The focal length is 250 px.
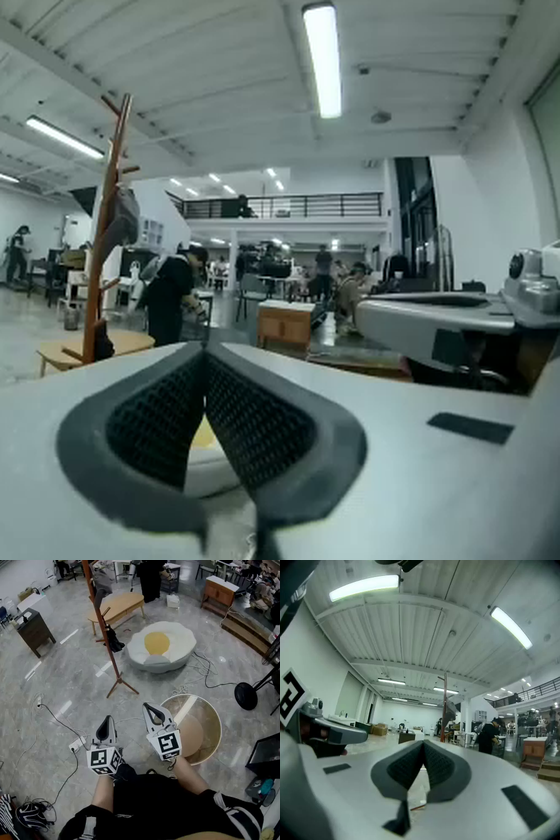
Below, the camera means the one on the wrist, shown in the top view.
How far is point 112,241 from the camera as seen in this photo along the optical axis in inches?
24.95

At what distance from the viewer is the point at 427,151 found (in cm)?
290.6

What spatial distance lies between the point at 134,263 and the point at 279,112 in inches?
127.95

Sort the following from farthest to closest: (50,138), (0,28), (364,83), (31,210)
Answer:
(31,210) > (50,138) > (364,83) > (0,28)

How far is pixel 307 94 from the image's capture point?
2.07 metres

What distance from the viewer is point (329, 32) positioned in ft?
3.68

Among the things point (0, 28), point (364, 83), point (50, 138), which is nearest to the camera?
point (0, 28)

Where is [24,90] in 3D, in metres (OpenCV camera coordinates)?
(-2.710, -2.000, 1.305)

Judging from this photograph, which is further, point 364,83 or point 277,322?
point 277,322

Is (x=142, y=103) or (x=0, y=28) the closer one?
(x=0, y=28)

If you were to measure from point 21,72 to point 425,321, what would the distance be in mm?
3355

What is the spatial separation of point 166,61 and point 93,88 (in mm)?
855

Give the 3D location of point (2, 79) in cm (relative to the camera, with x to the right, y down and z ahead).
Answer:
(-281.3, -200.3, 103.5)

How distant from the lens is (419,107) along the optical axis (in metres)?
2.37

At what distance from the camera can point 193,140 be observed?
305.4cm

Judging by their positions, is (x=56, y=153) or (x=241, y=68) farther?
(x=56, y=153)

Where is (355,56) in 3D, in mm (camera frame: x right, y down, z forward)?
(770, -1782, 1663)

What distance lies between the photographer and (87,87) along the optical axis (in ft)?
4.81

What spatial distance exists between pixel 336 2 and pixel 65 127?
3.64m

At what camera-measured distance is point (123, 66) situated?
1459 mm

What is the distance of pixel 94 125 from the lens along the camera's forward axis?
7.648 feet

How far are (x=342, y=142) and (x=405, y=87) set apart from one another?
115.1 cm

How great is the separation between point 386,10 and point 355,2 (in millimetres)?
256
